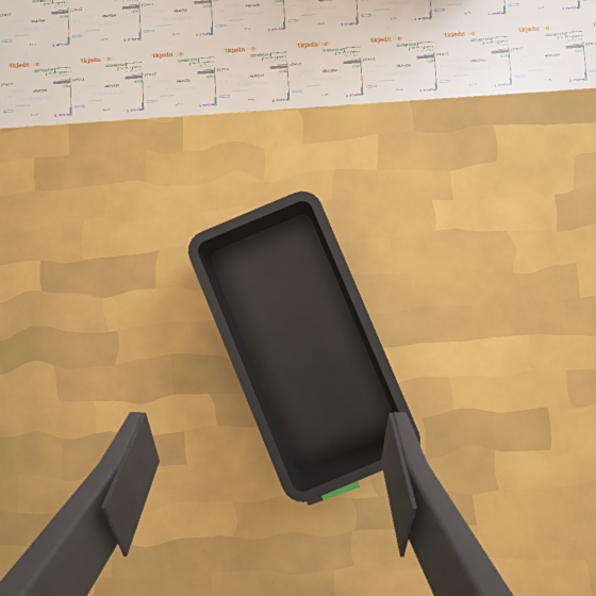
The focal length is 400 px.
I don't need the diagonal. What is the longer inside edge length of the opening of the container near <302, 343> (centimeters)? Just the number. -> 22.1
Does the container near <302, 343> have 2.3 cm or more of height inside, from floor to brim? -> Yes
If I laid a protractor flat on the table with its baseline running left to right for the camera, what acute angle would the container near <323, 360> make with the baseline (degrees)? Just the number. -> 67
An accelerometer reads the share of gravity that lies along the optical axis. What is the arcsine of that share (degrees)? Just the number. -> 87
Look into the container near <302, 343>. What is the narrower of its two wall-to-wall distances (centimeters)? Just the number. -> 10.3
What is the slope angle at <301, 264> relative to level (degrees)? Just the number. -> 0
